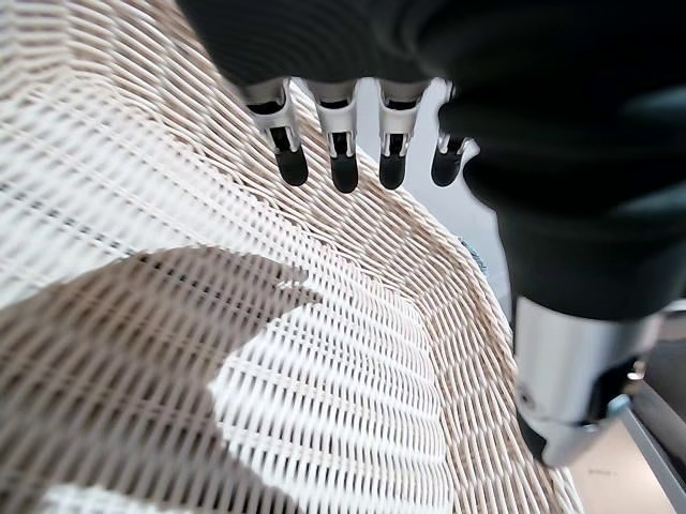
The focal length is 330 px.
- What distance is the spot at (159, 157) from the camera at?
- about 17.4 cm
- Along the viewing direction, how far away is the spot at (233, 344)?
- about 14.9 cm
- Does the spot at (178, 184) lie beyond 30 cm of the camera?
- no
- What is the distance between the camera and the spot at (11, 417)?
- about 8.9 cm
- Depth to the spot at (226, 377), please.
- about 13.8 cm
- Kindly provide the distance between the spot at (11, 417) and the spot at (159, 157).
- about 13.1 cm
